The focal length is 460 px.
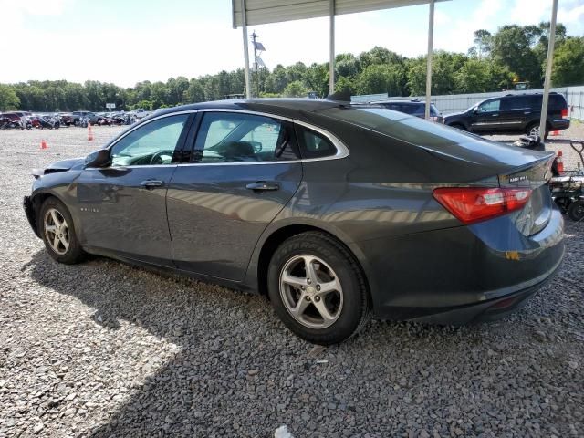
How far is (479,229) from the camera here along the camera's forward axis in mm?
2418

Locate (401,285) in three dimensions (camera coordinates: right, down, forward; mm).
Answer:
(627, 380, 2627)

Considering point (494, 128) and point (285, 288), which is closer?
point (285, 288)

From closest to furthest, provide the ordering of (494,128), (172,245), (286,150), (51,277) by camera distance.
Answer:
(286,150) → (172,245) → (51,277) → (494,128)

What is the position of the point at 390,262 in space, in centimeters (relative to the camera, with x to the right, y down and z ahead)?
(56, 25, 261)

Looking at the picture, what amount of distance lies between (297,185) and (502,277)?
1.30 metres

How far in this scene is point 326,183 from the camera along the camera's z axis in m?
2.79

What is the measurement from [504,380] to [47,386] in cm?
265

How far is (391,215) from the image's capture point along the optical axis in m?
2.57

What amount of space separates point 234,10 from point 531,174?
24.0 ft

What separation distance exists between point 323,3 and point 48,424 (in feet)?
27.5

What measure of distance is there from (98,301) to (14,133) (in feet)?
130

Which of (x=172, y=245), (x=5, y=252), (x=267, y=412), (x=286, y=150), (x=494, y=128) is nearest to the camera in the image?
(x=267, y=412)

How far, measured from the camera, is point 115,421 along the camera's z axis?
7.88 ft

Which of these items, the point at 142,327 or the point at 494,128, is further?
the point at 494,128

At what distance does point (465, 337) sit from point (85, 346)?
102 inches

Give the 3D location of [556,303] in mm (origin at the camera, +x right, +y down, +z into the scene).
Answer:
(2026, 647, 3506)

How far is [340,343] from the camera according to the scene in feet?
9.82

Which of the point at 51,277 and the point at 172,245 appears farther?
the point at 51,277

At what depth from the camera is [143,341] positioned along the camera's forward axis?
3.17m

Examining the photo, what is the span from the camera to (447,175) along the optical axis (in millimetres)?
2494

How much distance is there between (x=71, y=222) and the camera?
4.42m

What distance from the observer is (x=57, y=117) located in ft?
159
